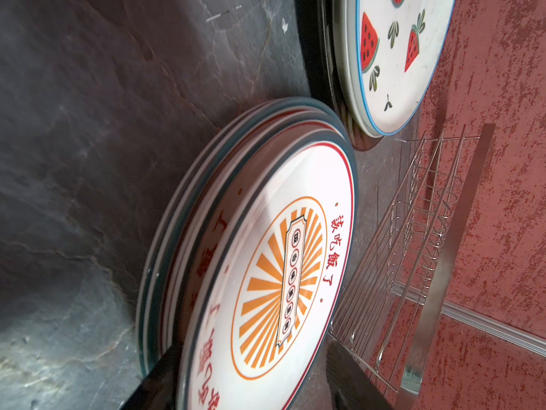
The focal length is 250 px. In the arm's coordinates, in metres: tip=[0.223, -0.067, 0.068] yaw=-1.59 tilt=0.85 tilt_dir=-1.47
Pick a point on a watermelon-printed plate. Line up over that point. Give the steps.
Watermelon-printed plate: at (391, 31)
Going straight down, the gripper lands at: (219, 325)
Error right in the picture ≈ 0.201 m
Error up in the picture ≈ 0.138 m
Picture right, in the arm's axes = (cos(yaw), sin(yaw)) = (cos(-1.59), sin(-1.59)) = (-0.019, -1.000)
Picture up, in the arm's axes = (-sin(yaw), cos(yaw)) = (1.000, -0.019)
Move = error right × picture right + error up × picture up = 0.201 × (-0.019, -1.000) + 0.138 × (1.000, -0.019) = (0.134, -0.204) m
Goal = tip + move = (0.223, -0.067) + (0.134, -0.204) = (0.357, -0.271) m
Distance to move = √(0.134² + (-0.204)²) = 0.244 m
Lined up already (within 0.02 m)? 0.244 ≥ 0.02, so no
